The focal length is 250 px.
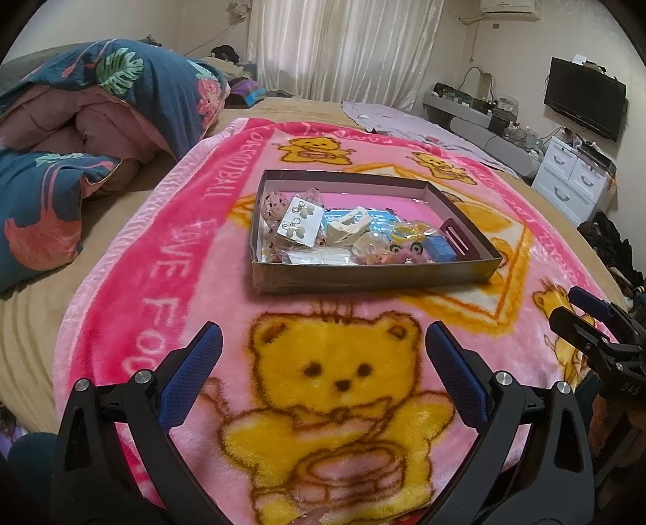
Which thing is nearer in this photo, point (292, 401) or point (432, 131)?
point (292, 401)

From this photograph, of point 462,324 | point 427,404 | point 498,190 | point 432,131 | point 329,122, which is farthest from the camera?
point 432,131

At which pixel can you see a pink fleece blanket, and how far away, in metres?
[168,282], 0.225 metres

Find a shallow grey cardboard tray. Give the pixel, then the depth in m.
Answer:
(364,276), 0.230 m

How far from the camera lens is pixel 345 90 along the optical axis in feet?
7.421

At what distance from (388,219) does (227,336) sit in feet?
0.885

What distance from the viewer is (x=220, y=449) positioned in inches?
4.94

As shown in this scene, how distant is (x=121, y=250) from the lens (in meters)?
0.237

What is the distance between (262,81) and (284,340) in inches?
110.77

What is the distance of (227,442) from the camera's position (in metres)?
0.129

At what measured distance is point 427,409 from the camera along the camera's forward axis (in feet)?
0.522

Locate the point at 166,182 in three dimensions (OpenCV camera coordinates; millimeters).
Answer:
(-273, -138, 360)

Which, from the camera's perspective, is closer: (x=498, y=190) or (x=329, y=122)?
(x=498, y=190)

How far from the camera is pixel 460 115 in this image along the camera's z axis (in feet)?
6.280

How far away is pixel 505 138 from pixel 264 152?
7.380 ft

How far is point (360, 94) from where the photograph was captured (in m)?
2.321

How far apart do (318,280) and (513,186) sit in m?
0.894

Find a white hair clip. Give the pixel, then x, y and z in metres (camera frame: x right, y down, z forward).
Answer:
[349,227], at (0.030, -0.039, 0.277)

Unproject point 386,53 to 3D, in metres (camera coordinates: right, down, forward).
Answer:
(0.703, -2.271, 1.964)

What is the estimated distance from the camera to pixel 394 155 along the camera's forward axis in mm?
632
